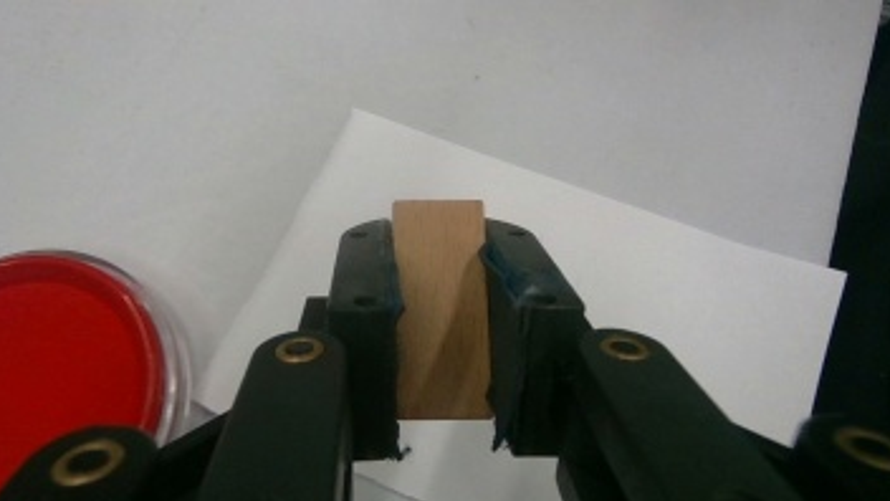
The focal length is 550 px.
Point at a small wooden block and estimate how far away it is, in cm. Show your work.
Position in the image: (438, 226)
Edges: (438, 200), (444, 417)
Size in the image = √((444 − 438)² + (417 − 200)²) = 217 px
True size ≈ 4.0 cm
Distance = focal length × true size / size in the image = 550 × 4.0 / 217 = 10.1 cm
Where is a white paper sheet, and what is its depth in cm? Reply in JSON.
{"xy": [737, 304], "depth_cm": 15.0}
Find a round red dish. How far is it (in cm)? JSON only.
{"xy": [26, 358], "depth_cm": 13.9}
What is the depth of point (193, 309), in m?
0.15
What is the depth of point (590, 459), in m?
0.08
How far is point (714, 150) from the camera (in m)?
0.17
